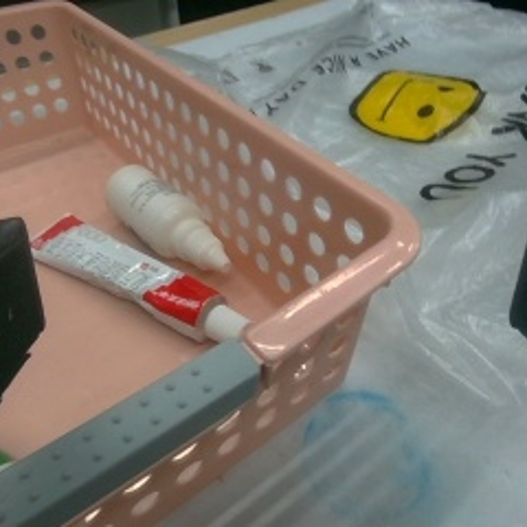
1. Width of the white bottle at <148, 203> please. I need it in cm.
2.7
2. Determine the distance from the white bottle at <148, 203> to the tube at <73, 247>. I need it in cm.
4.3
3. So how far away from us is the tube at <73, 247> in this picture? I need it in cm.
23.4
